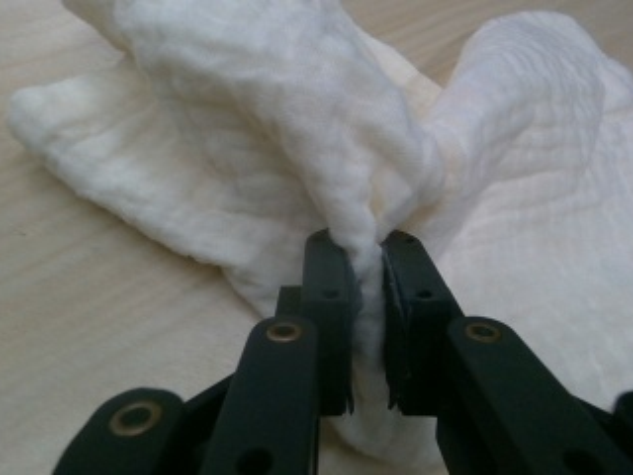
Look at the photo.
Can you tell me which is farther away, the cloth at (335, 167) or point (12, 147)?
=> Point (12, 147) is further.
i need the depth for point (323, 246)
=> Looks like 9.1 centimeters.
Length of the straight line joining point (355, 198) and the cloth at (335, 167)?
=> About 0.8 centimeters apart.
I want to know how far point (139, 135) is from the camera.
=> About 10.0 centimeters from the camera.
